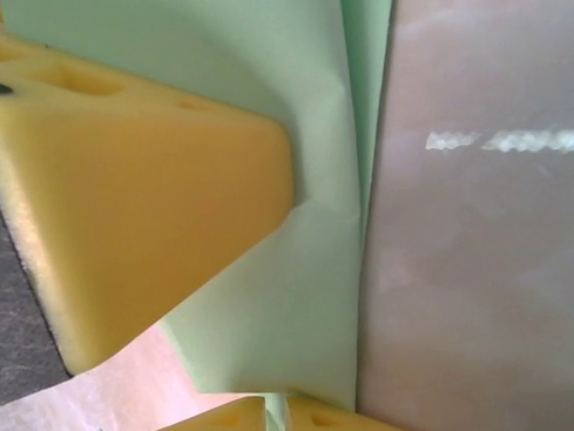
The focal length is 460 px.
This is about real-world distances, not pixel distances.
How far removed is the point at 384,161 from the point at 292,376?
45 mm

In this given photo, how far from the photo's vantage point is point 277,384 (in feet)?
0.296

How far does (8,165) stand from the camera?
1.39 inches

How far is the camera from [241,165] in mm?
61

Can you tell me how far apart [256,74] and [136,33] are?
0.058 feet

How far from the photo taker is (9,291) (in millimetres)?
39

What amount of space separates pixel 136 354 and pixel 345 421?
8.1cm

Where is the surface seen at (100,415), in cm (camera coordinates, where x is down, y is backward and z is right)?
(7.3, -16.3, -6.9)

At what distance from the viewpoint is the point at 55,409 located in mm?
198

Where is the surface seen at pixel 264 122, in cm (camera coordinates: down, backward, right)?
(-1.3, -6.7, -0.3)

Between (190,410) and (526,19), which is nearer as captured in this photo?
(526,19)

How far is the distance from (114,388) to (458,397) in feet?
0.399

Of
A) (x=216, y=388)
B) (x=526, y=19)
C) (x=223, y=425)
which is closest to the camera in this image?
(x=526, y=19)

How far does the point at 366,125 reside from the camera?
0.227 ft

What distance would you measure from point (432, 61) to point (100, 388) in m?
0.152

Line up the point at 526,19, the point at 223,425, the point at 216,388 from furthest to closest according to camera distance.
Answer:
the point at 216,388, the point at 223,425, the point at 526,19

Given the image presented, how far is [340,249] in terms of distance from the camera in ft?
0.245

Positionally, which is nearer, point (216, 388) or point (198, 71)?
point (198, 71)

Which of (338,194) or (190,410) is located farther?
(190,410)

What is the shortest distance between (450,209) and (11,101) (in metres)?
0.053

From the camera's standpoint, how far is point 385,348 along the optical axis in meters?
0.075

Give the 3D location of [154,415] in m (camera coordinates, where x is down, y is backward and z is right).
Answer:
(0.060, -0.135, -0.040)

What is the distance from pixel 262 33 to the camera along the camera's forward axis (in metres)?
0.067
